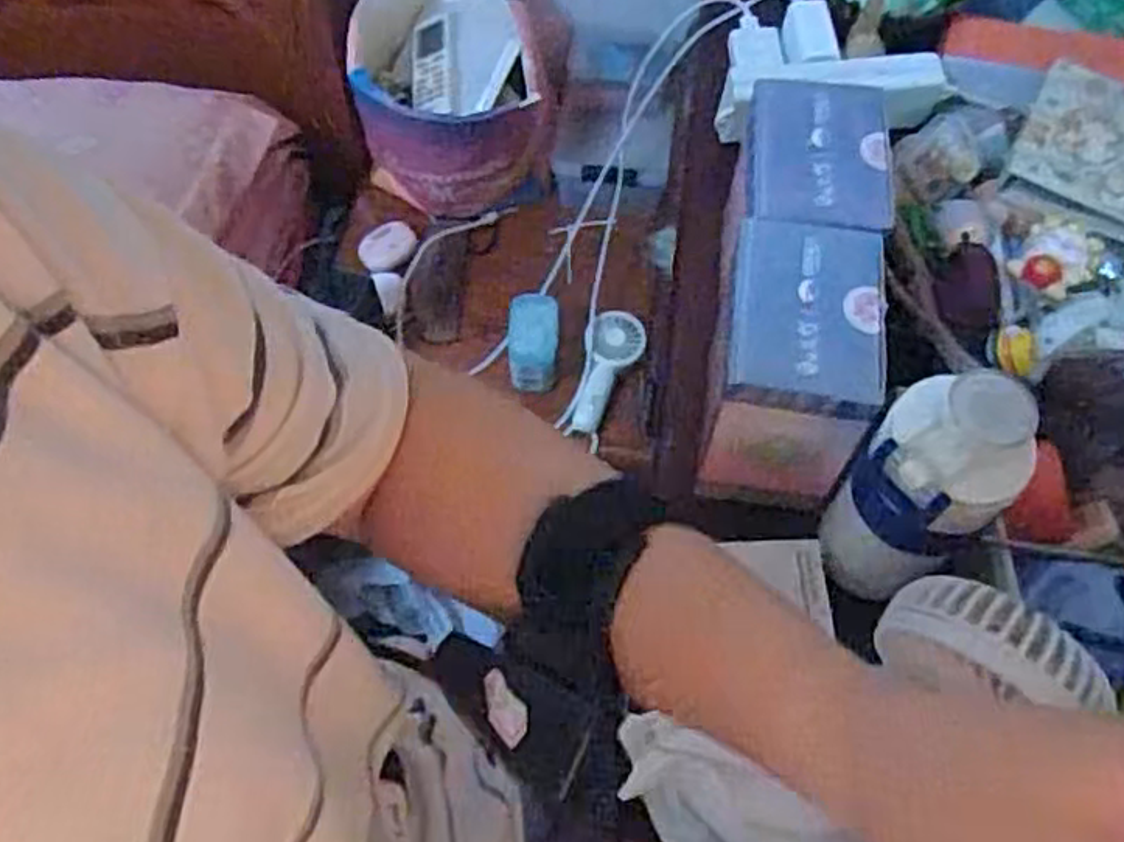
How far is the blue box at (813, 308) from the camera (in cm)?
55.2
